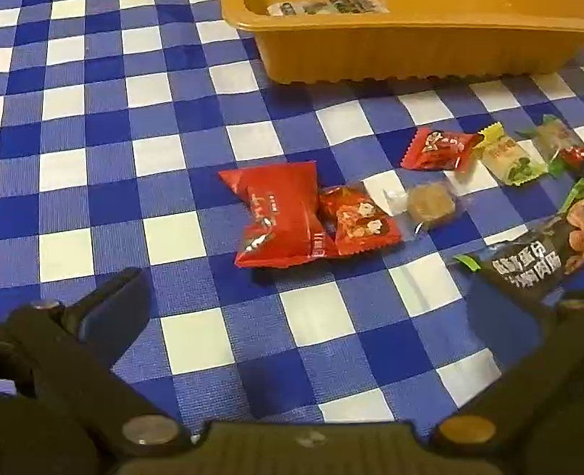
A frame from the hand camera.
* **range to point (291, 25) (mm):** 261
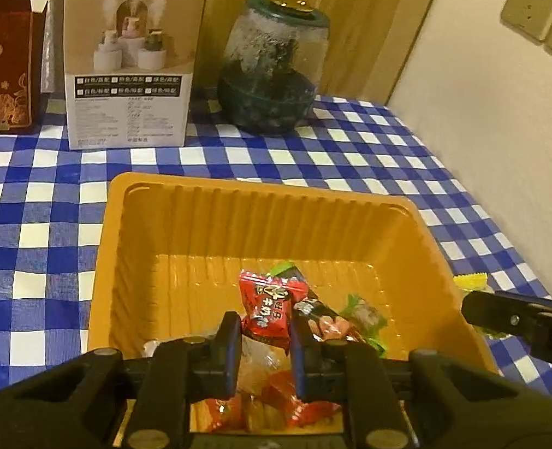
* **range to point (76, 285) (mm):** 291
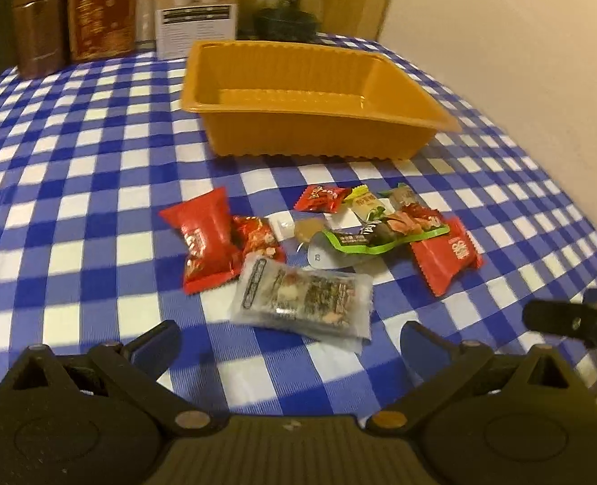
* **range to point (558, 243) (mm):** 313
